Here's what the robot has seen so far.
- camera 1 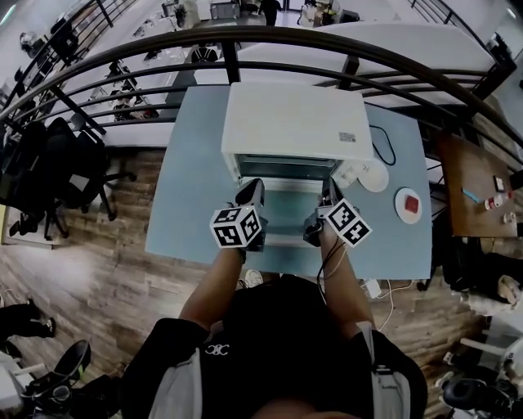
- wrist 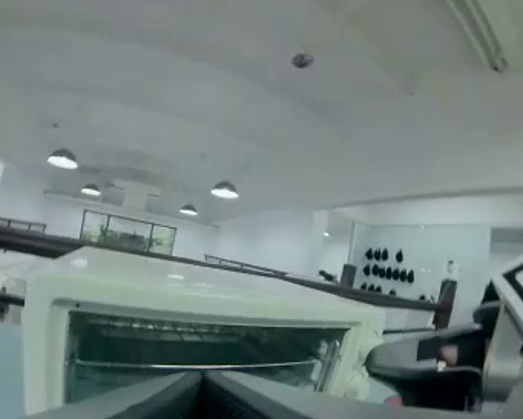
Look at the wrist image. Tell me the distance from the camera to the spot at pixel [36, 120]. I'd say 275 cm.
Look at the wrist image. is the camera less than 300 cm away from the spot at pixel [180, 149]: No
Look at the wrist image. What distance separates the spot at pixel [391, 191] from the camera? Estimated at 294 cm.
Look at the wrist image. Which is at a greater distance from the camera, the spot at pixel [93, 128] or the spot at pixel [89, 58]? It's the spot at pixel [93, 128].
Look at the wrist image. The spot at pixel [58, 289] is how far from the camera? It's roughly 10 cm from the lens.
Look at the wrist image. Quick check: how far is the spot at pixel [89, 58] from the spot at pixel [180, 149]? That's roughly 226 cm.
